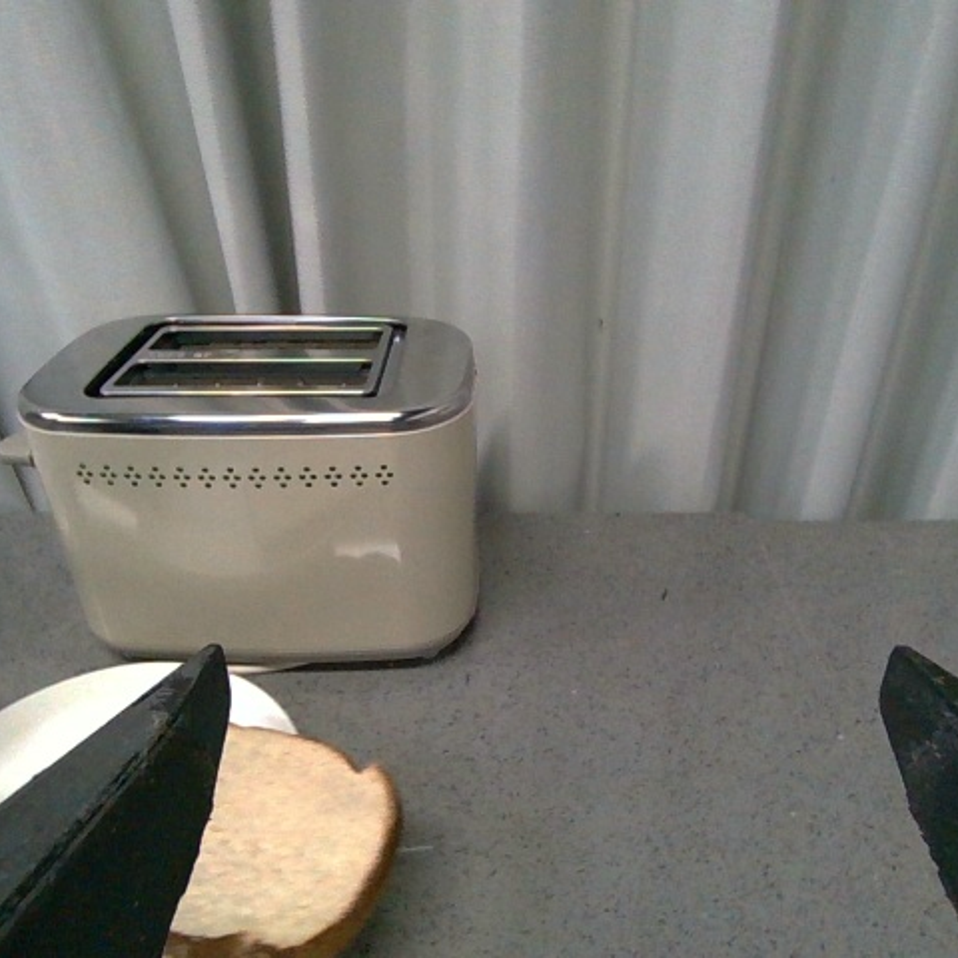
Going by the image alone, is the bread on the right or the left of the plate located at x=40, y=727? Right
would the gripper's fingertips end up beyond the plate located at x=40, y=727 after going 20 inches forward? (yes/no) Yes
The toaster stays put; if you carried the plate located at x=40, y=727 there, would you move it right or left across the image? Right
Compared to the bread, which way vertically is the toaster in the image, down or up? Up
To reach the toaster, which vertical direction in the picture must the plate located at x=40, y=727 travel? Up
